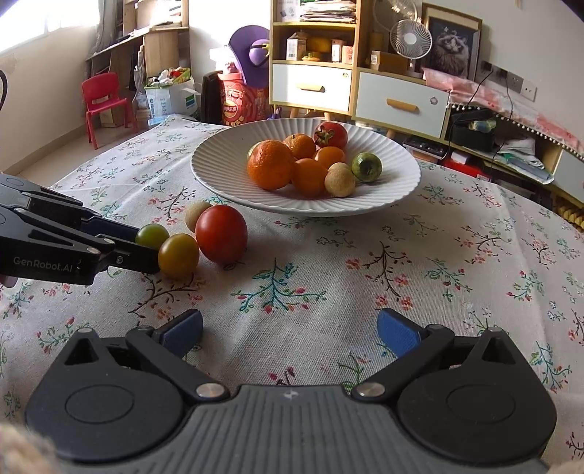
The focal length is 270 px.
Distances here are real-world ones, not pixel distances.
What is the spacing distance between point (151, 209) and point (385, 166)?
22.8 cm

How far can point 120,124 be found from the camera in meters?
1.681

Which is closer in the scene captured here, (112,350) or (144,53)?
(112,350)

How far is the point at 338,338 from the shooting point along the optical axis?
0.454ft

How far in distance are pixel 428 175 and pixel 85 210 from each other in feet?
1.133

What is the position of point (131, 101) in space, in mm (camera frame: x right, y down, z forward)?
(-1093, -1008, 1440)

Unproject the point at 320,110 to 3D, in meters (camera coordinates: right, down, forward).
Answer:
(0.130, -0.580, 1.038)

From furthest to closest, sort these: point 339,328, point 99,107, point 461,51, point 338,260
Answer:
1. point 99,107
2. point 461,51
3. point 338,260
4. point 339,328

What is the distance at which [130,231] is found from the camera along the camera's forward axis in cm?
17.7

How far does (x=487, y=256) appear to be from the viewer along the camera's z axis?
0.185m

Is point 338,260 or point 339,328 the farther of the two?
point 338,260

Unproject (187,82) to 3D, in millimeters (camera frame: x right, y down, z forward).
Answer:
(-594, -967, 1290)

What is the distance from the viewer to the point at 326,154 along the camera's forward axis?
0.817 feet

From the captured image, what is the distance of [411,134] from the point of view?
38.12 inches

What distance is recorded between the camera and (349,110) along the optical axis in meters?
0.983

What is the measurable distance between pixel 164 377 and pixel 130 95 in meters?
2.092

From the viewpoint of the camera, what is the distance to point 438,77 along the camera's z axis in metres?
0.762

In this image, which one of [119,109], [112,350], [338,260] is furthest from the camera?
[119,109]

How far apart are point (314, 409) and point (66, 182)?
0.436m

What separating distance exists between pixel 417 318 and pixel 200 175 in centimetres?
18.0

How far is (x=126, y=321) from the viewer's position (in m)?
0.144

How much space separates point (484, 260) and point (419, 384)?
185mm

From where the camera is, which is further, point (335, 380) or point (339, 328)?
point (339, 328)
